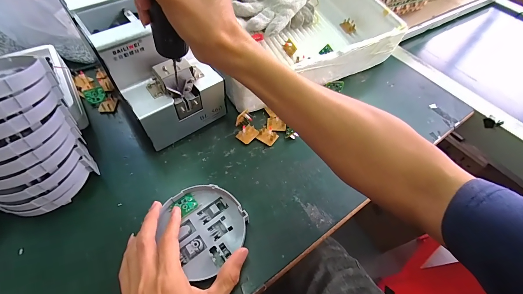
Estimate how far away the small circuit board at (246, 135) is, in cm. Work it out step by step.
Edge pixels: (253, 126), (241, 141)
True span ≈ 3.0 cm
Span in the image = √((253 - 241)² + (141 - 126)²) = 19 px
Focal length ≈ 250 px
Distance from the camera = focal length · true span / span in the image = 250 · 3.0 / 19 = 39.5 cm
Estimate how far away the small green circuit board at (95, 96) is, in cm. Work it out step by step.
Edge pixels: (85, 99), (105, 92)
True span ≈ 3.4 cm
Span in the image = √((105 - 85)² + (99 - 92)²) = 21 px
Distance from the camera = focal length · true span / span in the image = 250 · 3.4 / 21 = 40.5 cm
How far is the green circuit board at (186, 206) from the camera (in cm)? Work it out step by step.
Edge pixels: (172, 207), (191, 193)
True span ≈ 2.9 cm
Span in the image = √((191 - 172)² + (207 - 193)²) = 24 px
Distance from the camera = focal length · true span / span in the image = 250 · 2.9 / 24 = 30.2 cm
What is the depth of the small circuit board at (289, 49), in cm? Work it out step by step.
Edge pixels: (285, 41), (295, 52)
True span ≈ 2.7 cm
Span in the image = √((295 - 285)² + (52 - 41)²) = 15 px
Distance from the camera = focal length · true span / span in the image = 250 · 2.7 / 15 = 45.0 cm
